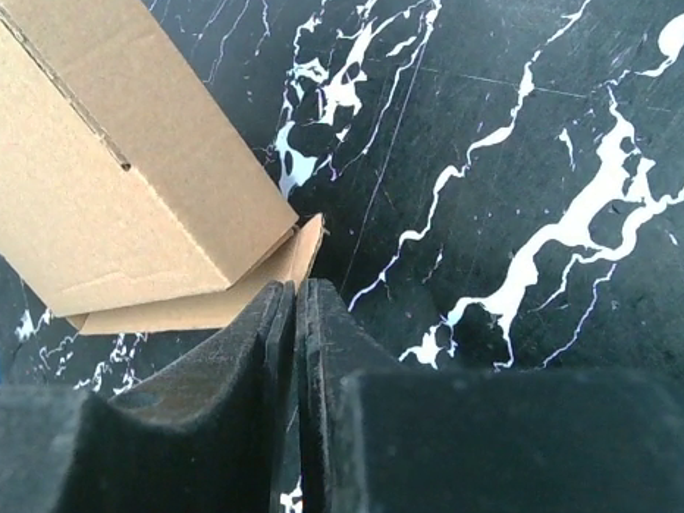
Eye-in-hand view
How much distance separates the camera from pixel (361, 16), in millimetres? I'd estimate 206 mm.
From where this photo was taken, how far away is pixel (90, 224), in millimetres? It's 187 mm away.
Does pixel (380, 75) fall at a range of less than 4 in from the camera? no
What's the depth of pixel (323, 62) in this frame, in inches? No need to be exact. I'd say 9 in.
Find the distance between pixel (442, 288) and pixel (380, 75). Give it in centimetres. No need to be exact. Estimated: 8 cm.
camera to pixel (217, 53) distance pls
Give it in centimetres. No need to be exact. Pixel (217, 53) sits about 26 cm away.
